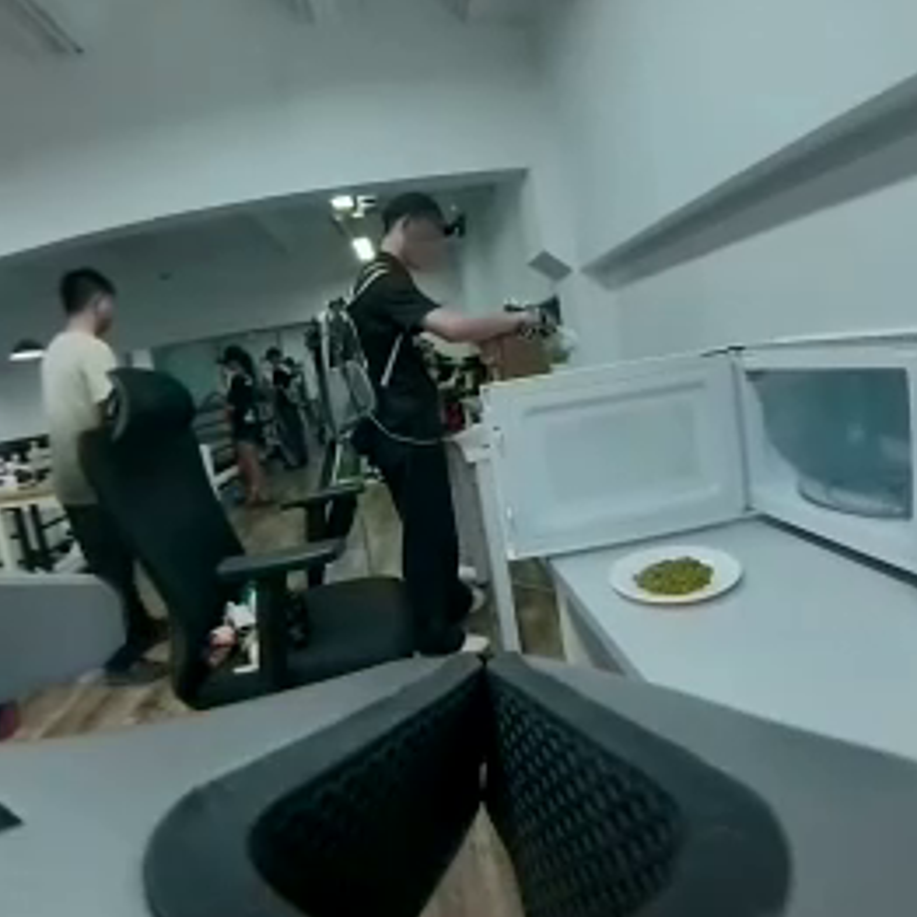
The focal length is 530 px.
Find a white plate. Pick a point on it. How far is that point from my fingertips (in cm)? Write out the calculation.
Where the fingertips would meet: pixel (459, 633), depth ≈ 10.7 cm
White plate: pixel (624, 572), depth ≈ 62.2 cm
Ahead = object depth − fingertip depth = 62.2 − 10.7 = 51.5 cm
Right of the fingertips ≈ 17.0 cm
Down from the fingertips ≈ 17.9 cm
Distance = √(ahead² + right² + down²) = √(51.5² + 17.0² + 17.9²) = 57.1 cm
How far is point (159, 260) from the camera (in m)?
4.69
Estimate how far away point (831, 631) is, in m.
0.41
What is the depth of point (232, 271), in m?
4.85
